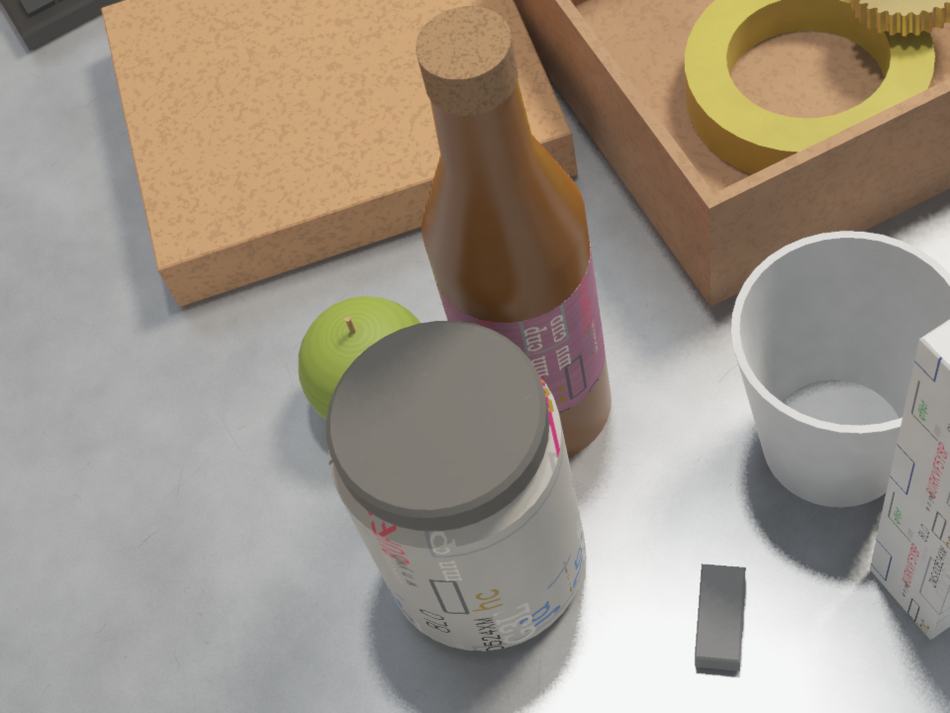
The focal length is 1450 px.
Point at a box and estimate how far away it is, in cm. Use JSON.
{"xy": [287, 128], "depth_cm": 70.5}
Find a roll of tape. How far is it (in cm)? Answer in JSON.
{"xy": [760, 128], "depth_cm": 67.0}
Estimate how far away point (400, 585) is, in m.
0.546
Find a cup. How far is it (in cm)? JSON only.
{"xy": [835, 357], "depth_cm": 61.3}
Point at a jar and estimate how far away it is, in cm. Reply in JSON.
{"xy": [458, 482], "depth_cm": 48.5}
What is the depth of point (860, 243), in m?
0.558
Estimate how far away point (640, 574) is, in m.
0.597
